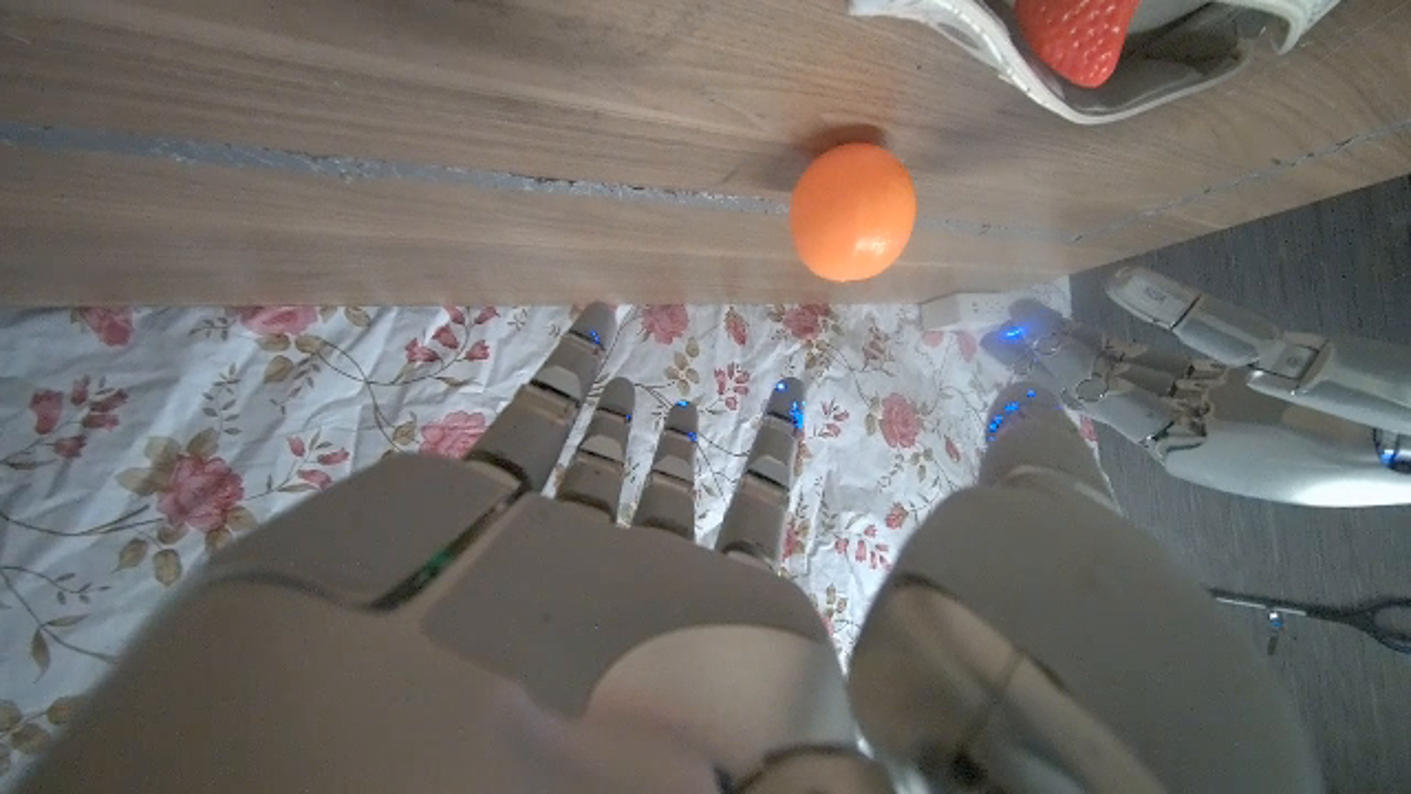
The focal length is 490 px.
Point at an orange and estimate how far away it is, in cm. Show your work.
Pixel: (854, 190)
Edge pixels: (790, 212), (916, 212)
Size in pixels = 916 − 790 = 126 px
True size ≈ 7.2 cm
Distance from the camera = focal length × true size ÷ size in pixels = 490 × 7.2 ÷ 126 = 28.0 cm
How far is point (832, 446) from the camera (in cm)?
66.4
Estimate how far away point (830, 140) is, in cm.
28.6
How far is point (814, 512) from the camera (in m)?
0.642
